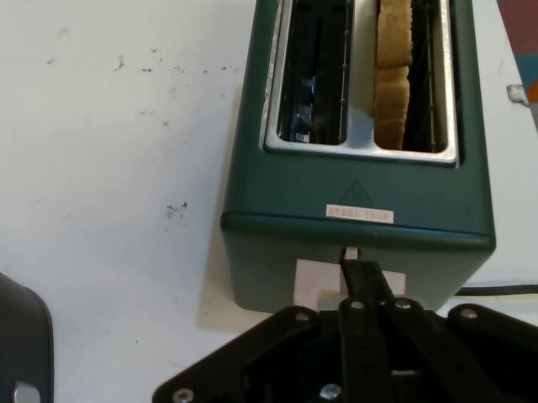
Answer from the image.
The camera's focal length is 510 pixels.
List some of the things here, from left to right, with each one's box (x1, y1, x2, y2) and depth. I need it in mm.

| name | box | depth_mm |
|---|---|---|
| green toaster | [220, 0, 495, 312] | 240 |
| bread slice | [377, 0, 412, 69] | 225 |
| black cable | [456, 285, 538, 296] | 377 |

